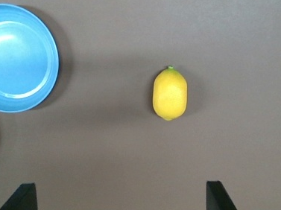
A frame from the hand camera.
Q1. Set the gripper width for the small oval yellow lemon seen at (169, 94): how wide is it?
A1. 5.8 cm.

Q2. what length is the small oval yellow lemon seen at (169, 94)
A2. 9.2 cm.

